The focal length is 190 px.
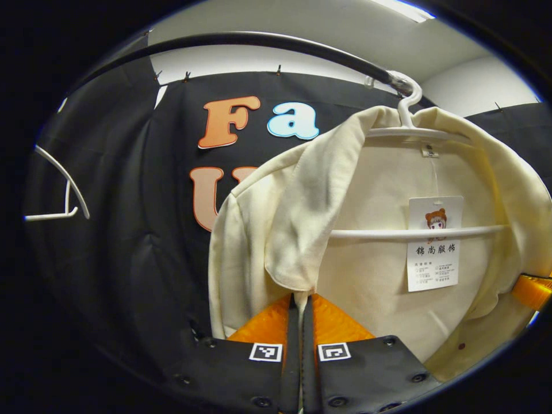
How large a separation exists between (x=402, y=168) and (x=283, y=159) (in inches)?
4.11

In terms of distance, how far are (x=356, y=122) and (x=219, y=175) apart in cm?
67.5

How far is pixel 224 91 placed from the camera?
30.46 inches

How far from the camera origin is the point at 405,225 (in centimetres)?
12.0

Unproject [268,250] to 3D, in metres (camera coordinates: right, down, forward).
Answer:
(-0.006, 0.037, 0.135)

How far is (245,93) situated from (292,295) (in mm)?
999

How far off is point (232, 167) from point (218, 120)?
0.284 metres

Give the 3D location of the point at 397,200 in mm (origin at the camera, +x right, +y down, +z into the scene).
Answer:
(97, -7, 124)

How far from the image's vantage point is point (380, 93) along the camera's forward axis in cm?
78.2

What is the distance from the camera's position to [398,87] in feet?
0.403

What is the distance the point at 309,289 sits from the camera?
0.373 feet

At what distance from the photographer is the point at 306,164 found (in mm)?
136

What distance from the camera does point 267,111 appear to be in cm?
75.2

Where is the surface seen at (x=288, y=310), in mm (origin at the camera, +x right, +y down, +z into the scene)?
(6, 78, 105)

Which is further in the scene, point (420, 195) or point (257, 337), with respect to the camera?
point (420, 195)

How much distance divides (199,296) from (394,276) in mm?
970

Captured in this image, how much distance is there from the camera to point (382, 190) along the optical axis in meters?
0.131

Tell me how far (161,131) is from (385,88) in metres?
1.369

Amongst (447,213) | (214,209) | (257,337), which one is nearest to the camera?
(257,337)

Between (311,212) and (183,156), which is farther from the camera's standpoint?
(183,156)

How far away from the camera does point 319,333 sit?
7.5 cm

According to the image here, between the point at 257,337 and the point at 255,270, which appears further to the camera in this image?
the point at 255,270

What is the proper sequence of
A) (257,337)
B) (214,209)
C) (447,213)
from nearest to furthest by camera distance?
(257,337) → (447,213) → (214,209)
